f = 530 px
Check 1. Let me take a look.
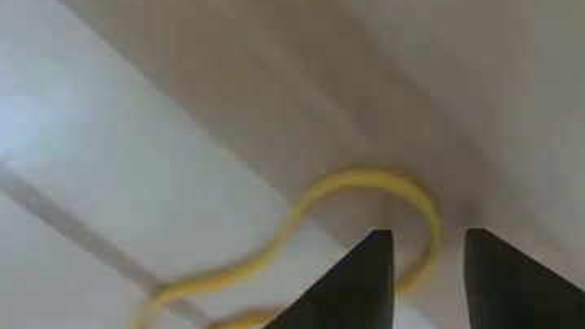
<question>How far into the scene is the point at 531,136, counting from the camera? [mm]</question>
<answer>~94 millimetres</answer>
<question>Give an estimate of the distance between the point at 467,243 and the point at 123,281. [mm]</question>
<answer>~80 millimetres</answer>
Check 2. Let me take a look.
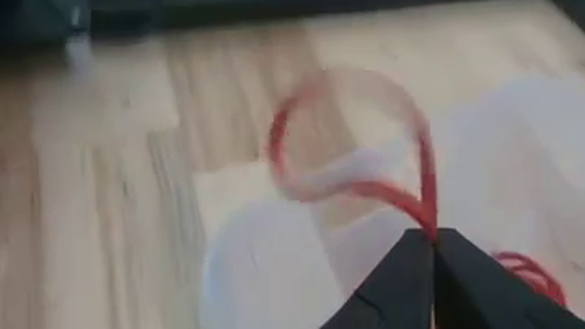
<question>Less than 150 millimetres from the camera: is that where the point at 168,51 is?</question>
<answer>no</answer>
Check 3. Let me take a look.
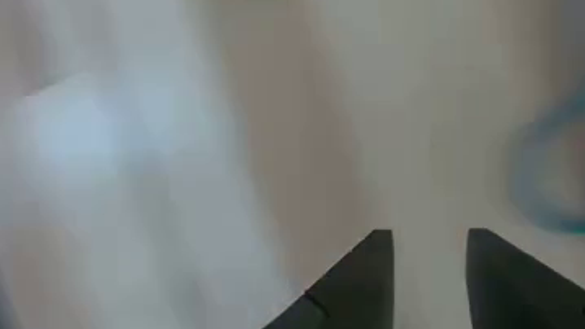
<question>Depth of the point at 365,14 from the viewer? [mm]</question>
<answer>~142 millimetres</answer>
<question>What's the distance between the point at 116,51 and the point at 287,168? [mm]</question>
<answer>~71 millimetres</answer>
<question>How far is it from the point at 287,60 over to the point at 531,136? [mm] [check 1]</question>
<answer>~47 millimetres</answer>
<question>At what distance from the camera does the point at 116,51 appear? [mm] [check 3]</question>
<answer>~186 millimetres</answer>
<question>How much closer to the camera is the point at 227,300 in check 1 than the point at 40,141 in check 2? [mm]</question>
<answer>125 millimetres</answer>
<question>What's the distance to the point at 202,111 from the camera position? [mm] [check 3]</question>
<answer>~174 millimetres</answer>
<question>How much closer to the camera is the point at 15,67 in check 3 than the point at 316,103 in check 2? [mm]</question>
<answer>67 millimetres</answer>
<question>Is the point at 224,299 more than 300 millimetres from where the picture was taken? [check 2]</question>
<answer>no</answer>
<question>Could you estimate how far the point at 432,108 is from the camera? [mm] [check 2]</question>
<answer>~278 millimetres</answer>
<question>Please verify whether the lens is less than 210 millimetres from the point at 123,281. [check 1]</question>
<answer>yes</answer>
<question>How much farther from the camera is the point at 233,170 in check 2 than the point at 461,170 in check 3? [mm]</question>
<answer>108 millimetres</answer>
